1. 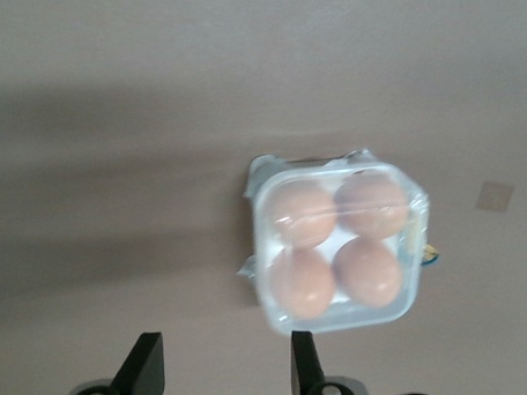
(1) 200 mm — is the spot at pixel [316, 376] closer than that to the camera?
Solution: yep
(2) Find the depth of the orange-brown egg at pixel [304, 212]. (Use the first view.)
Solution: 255 mm
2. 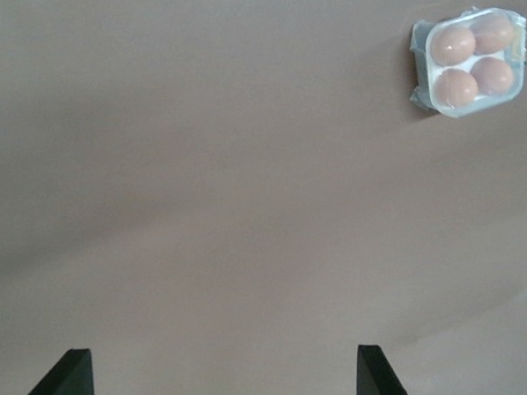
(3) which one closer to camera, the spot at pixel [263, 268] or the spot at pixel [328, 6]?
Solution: the spot at pixel [328, 6]
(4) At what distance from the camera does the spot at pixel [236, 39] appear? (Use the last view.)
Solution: 455 mm
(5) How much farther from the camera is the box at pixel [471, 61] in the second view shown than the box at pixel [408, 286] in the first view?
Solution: 214 mm
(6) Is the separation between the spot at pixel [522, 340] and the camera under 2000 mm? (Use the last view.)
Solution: yep
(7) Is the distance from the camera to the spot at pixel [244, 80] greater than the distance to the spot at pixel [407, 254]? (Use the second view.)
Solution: nope
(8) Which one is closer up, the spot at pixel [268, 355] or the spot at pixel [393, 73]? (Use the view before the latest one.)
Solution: the spot at pixel [393, 73]
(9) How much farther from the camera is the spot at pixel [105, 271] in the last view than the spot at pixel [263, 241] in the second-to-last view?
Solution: 227 mm
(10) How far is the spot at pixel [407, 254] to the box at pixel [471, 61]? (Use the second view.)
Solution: 261 mm
